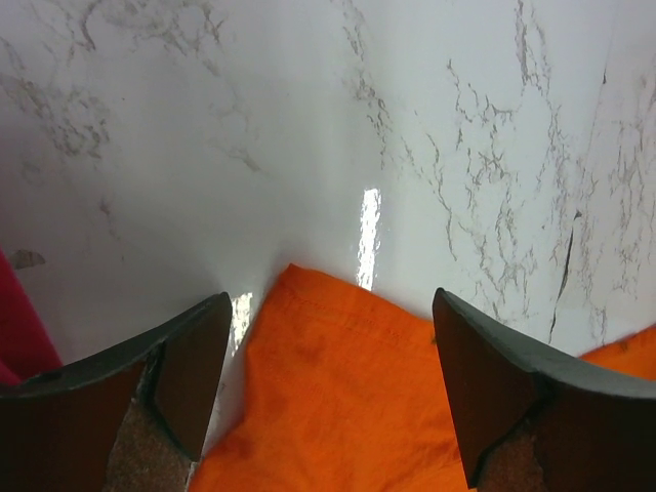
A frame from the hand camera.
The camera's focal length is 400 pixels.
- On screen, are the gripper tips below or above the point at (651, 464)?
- above
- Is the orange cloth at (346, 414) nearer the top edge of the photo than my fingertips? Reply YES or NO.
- NO
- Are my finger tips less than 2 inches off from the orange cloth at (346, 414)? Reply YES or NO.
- NO
